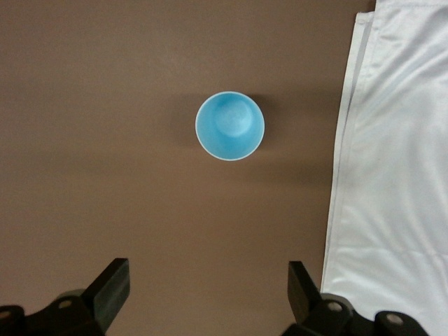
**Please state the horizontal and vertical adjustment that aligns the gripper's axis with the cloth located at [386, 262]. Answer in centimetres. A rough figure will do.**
Right by 26 cm, down by 11 cm.

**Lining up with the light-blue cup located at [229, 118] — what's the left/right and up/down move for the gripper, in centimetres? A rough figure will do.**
Right by 1 cm, up by 12 cm.

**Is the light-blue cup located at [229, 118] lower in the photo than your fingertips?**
No.

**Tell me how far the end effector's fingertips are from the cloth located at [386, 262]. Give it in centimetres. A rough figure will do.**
38 cm.

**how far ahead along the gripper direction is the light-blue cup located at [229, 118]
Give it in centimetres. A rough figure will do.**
22 cm.

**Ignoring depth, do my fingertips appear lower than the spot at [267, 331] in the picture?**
No.

